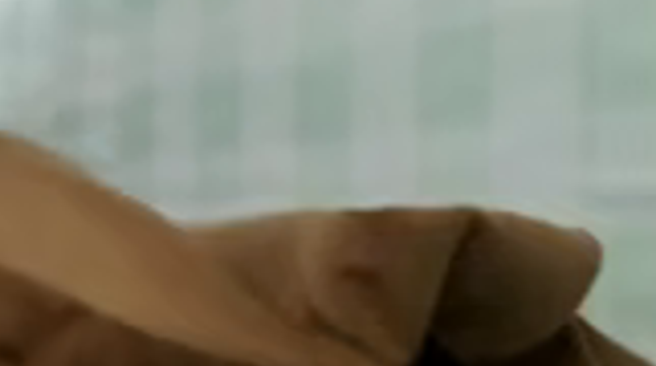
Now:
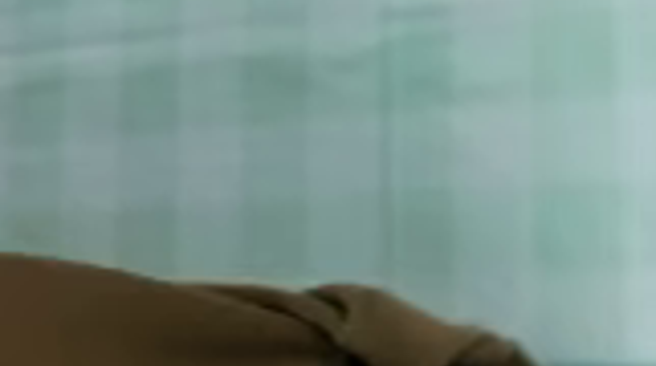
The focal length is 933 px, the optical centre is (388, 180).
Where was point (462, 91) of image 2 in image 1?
out of view
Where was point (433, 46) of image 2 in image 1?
[651, 247]
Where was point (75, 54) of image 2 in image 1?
[245, 200]
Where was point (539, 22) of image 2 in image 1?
out of view
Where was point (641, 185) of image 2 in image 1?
out of view
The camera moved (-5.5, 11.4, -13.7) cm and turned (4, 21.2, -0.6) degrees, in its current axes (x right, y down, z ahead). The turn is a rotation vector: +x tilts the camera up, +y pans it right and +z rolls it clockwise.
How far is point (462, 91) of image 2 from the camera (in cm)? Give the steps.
Same point in image 1: out of view, so can't triangulate
Depth by eye ≈ 45.9 cm
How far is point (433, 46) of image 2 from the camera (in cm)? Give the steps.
Same point in image 1: (651, 247)
Lens distortion: small
Without the rotation = (651, 247) rotated by (-4, -21.2, 0.6) degrees = (298, 311)
Shift in y = 311 − 46 = 265 px
Pixels from centre = 311 − 180 = 131 px
Depth = (focal length × move down − pixels from centre × move ahead) / shift = (933 × 11.4 − 131 × (-13.7)) / 265 = (10636.2 − (-1794.7)) / 265 = 12430.9 / 265 = 46.9 cm
